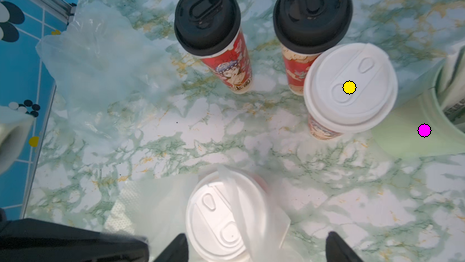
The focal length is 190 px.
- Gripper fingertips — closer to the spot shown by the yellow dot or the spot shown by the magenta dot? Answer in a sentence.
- Closest is the spot shown by the yellow dot.
